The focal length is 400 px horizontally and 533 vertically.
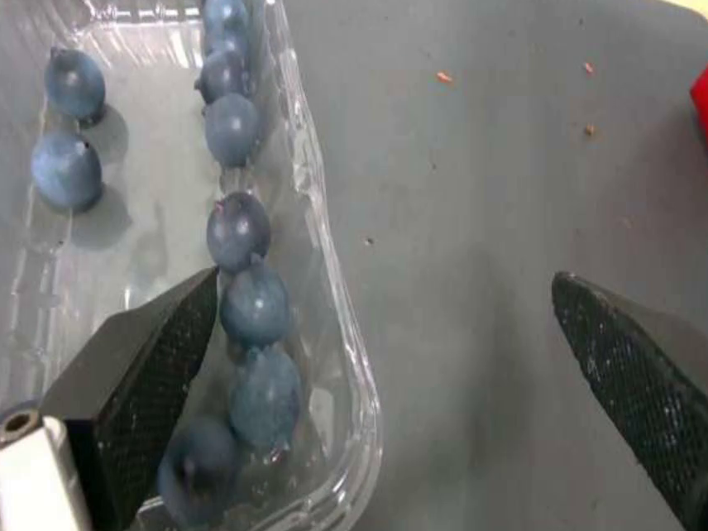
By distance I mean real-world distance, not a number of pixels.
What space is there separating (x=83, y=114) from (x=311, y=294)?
10.2cm

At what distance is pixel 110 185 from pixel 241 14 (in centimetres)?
7.6

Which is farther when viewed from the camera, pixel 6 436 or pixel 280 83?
pixel 280 83

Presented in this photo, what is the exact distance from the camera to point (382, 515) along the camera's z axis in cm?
10.8

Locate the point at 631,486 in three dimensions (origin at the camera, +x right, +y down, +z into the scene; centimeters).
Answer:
(8.3, 5.0, 12.0)

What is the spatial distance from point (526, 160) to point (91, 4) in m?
0.208

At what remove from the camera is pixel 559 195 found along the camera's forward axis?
172 mm

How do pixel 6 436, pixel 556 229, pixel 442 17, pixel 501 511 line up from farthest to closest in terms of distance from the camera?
pixel 442 17, pixel 556 229, pixel 501 511, pixel 6 436

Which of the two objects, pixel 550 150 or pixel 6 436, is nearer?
pixel 6 436

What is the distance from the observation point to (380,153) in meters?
0.169

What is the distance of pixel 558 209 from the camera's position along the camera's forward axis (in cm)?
16.8

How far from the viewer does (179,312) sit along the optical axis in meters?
0.095

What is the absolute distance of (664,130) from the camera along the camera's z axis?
20.4 cm

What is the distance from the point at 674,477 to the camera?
7.7 centimetres

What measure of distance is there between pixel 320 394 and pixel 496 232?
0.277ft

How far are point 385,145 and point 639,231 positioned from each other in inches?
4.34

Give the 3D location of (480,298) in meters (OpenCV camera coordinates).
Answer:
(0.045, 0.009, 0.143)

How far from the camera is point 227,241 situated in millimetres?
118

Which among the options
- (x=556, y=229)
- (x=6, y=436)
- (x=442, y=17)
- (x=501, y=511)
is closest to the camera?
(x=6, y=436)

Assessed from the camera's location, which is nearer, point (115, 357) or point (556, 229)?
point (115, 357)

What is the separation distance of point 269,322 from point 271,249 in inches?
1.40

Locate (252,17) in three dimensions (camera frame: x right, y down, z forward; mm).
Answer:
(-50, -91, 195)

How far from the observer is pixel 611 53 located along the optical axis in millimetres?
231
